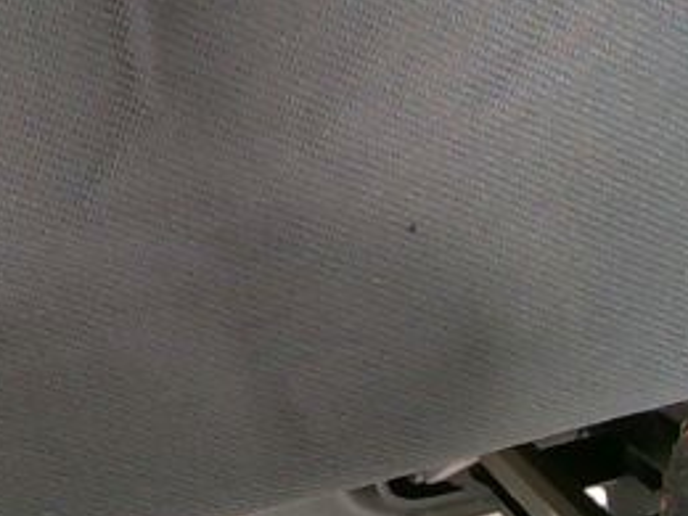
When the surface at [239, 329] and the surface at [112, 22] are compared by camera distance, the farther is the surface at [239, 329].
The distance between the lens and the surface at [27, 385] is 13.4 cm.
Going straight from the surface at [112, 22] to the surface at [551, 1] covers 5.5 cm.
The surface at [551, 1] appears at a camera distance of 13.1 cm.
